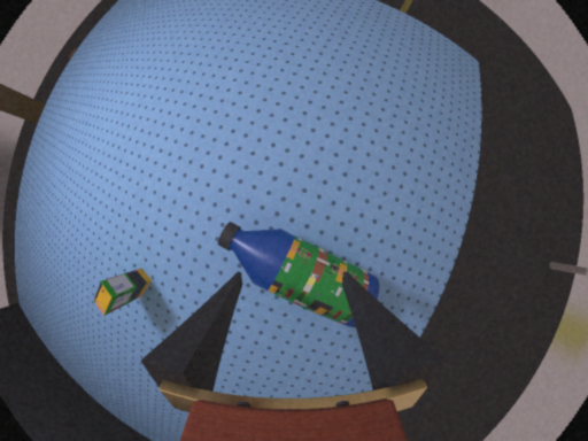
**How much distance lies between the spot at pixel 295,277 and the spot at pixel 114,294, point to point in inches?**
about 8.6 in

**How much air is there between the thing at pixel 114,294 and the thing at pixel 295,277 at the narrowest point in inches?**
about 5.6 in

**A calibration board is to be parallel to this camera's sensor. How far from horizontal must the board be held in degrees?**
about 0 deg

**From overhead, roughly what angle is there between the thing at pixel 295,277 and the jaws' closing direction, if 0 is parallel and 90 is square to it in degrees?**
about 27 deg

